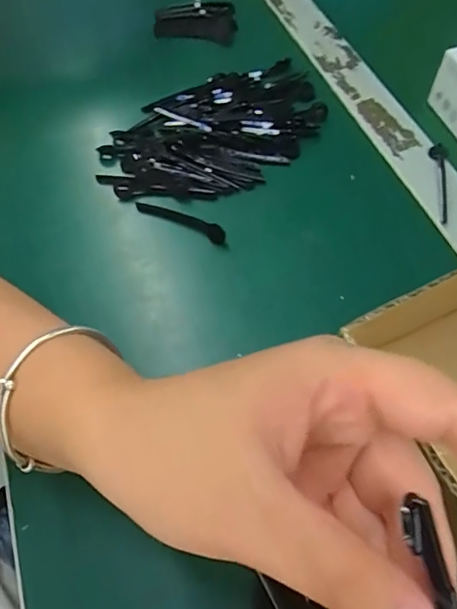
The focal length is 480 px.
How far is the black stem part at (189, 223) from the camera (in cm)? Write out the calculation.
Endpoints: (137, 202), (226, 240)
Physical size ≈ 6.7 cm
Size in pixels = √((226 - 137)² + (240 - 202)²) = 97 px
Distance from the camera = focal length × physical size / size in pixels = 480 × 6.7 / 97 = 33.2 cm
